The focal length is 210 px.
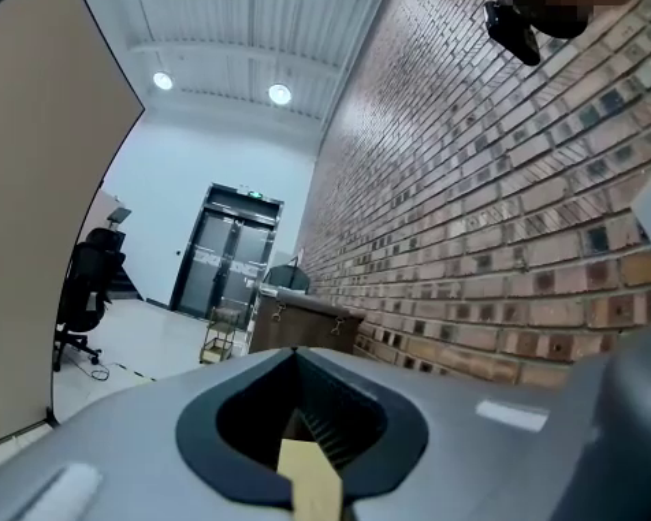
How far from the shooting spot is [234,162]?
451.7 centimetres

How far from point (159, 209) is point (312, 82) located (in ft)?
15.795

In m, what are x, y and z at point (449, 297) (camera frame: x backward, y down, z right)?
(-0.558, 0.105, 0.353)

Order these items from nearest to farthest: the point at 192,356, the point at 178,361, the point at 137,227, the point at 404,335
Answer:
the point at 404,335 → the point at 178,361 → the point at 192,356 → the point at 137,227

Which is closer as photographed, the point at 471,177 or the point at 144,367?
the point at 471,177

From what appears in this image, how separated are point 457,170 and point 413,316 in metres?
0.504

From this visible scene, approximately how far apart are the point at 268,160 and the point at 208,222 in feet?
7.191

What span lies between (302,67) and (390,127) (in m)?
4.315

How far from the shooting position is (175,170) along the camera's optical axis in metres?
4.030

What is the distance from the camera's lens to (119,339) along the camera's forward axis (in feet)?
5.198

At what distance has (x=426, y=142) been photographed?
80.2 cm

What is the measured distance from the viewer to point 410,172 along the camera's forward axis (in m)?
0.885

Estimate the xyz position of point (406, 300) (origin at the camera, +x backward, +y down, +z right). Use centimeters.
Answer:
(-73.4, 14.2, 29.4)

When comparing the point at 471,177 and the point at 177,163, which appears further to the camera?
the point at 177,163

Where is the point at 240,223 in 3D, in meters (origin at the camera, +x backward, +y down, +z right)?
(-4.475, -0.865, -1.975)

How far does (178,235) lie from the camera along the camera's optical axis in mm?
3923

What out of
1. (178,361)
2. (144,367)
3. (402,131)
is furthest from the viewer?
(178,361)

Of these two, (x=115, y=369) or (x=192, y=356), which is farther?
(x=192, y=356)

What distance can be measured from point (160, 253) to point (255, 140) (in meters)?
3.760

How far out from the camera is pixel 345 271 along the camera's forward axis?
54.63 inches

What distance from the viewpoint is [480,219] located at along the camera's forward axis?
0.508 metres

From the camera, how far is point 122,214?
237.4 centimetres

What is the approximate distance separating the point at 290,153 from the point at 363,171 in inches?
167.54
